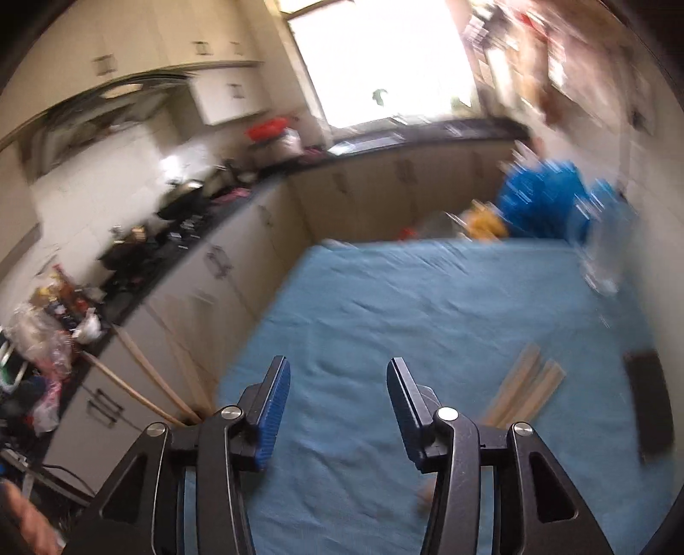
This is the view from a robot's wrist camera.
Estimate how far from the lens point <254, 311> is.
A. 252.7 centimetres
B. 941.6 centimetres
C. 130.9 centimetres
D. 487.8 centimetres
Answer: C
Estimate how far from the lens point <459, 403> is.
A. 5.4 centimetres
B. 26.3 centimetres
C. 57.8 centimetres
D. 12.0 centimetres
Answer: B
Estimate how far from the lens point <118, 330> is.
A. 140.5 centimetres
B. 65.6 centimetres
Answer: B
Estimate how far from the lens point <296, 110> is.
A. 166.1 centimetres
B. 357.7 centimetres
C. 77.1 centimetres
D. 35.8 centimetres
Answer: A
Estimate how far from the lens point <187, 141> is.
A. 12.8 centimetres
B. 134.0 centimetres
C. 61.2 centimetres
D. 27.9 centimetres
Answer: B
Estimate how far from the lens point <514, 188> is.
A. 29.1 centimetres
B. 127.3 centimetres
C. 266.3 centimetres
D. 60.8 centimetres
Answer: D
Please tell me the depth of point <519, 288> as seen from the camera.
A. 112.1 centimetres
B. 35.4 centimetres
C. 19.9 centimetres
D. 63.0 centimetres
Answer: B
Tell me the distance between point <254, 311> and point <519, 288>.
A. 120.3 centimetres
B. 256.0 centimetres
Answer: A
